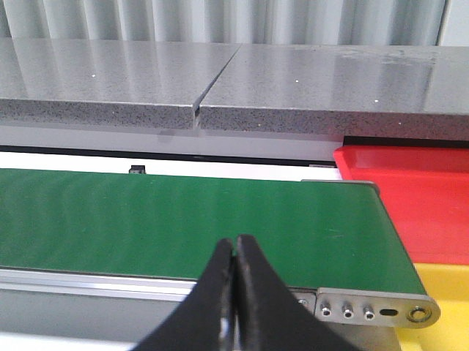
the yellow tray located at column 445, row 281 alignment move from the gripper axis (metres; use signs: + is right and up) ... [0.19, -0.14]
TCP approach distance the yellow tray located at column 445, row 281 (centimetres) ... 17
